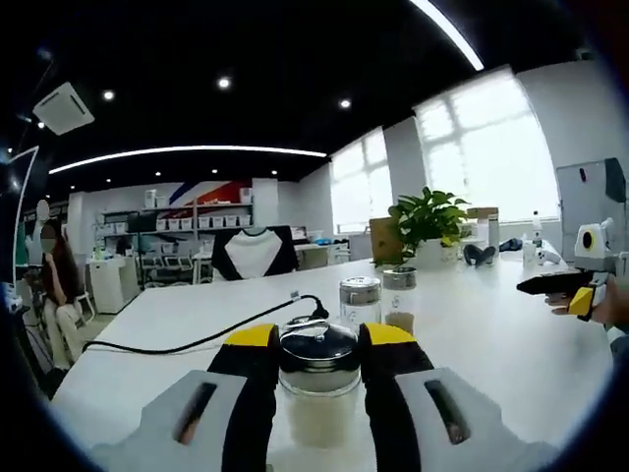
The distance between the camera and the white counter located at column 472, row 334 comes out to 250 mm.
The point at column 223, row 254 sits 1036 mm from the camera.
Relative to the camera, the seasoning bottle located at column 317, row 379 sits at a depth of 83 mm.
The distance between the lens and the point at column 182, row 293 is 630 mm.
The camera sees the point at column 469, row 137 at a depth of 1790 mm.
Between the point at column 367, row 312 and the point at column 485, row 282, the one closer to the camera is the point at column 367, row 312.
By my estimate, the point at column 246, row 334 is 88 mm from the camera.
